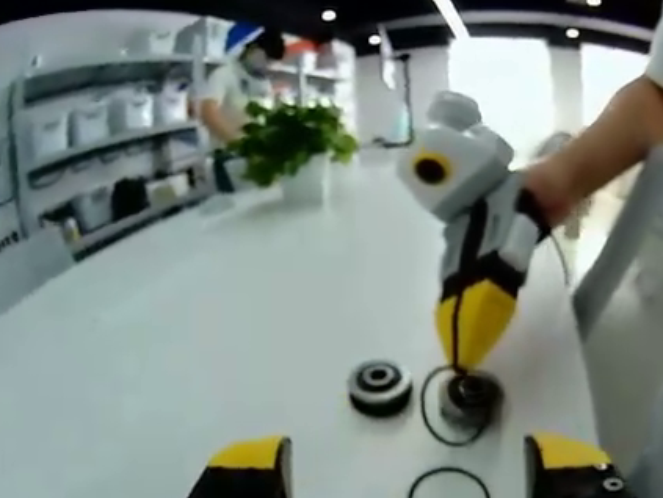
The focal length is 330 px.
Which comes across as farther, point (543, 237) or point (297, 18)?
point (297, 18)

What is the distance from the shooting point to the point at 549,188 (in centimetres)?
23.0

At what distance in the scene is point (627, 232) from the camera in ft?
0.753

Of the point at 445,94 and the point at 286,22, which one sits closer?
the point at 445,94

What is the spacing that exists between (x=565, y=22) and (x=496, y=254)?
5233 mm

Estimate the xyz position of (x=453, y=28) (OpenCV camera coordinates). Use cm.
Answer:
(153.8, -324.9, 381.9)

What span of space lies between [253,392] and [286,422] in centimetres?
4.6

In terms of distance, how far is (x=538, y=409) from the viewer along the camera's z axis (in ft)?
0.550

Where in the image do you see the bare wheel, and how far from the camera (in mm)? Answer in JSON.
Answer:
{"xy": [469, 398], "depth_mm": 172}

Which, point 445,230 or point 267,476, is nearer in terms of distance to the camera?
point 267,476

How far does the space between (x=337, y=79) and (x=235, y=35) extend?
1.647 metres

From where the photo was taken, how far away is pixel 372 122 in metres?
5.122

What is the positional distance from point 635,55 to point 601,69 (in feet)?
2.338

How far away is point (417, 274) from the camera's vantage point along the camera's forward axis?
39.1cm

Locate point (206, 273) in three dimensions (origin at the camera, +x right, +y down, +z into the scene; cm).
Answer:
(-20.6, 3.5, 51.5)

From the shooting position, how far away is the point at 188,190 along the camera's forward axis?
8.470 feet

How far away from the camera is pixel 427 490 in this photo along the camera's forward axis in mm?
137

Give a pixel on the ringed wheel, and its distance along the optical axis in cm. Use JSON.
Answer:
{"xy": [378, 387], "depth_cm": 19.8}

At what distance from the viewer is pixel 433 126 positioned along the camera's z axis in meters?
0.215

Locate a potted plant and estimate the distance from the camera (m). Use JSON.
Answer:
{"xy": [289, 141], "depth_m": 0.822}
